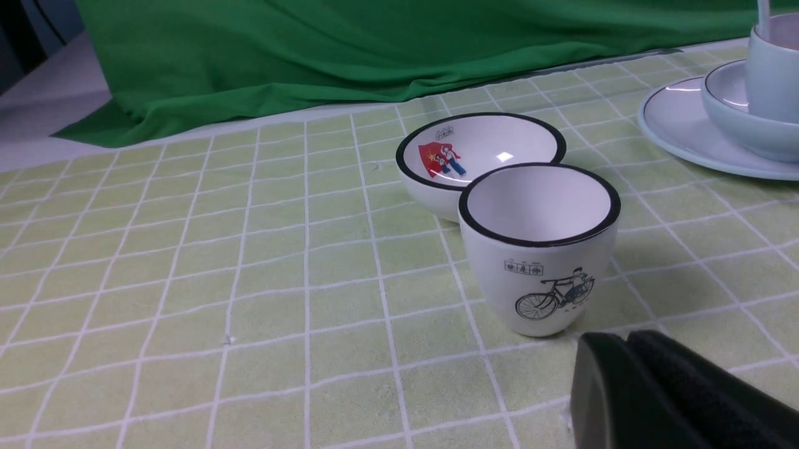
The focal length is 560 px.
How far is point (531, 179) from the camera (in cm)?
30.6
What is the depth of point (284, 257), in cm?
39.7
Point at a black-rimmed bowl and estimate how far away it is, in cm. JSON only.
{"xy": [480, 150], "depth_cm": 42.8}
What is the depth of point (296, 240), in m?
0.412
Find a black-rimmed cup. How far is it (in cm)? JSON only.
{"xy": [540, 250], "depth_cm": 24.9}
